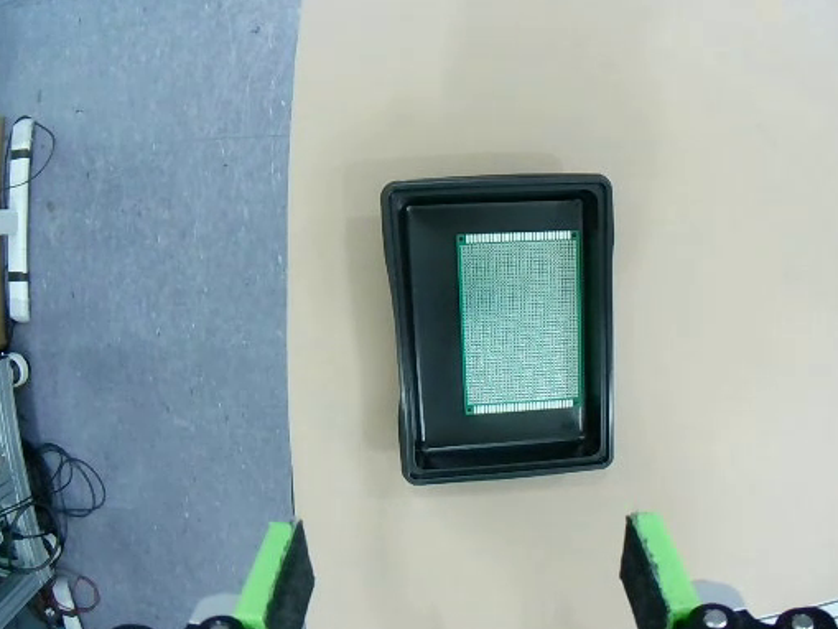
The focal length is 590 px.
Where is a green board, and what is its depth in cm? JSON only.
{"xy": [519, 279], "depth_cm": 38.1}
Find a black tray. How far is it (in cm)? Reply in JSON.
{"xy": [450, 443], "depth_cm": 40.0}
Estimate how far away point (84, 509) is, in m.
1.30
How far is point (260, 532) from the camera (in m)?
1.35
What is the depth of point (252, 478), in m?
1.31
